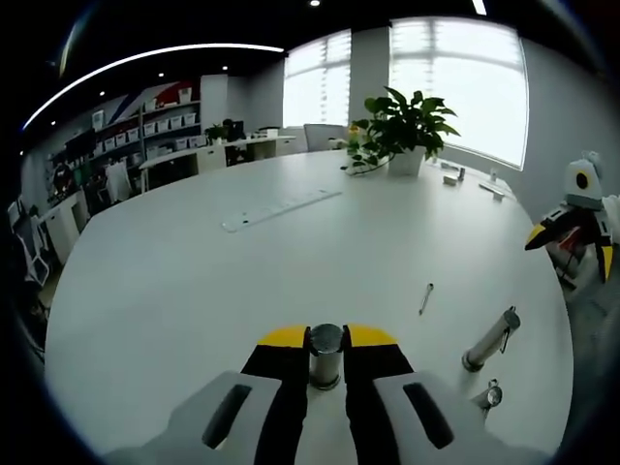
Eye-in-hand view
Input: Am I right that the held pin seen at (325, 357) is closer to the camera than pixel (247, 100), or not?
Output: Yes
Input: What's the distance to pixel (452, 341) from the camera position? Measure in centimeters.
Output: Pixel (452, 341) sits about 15.3 cm away.
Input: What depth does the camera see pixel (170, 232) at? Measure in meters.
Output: Depth: 0.319 m.
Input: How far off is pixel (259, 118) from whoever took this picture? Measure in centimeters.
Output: It's 432.4 cm away.
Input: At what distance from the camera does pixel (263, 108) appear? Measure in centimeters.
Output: About 410.4 cm from the camera.
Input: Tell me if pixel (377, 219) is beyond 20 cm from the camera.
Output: Yes
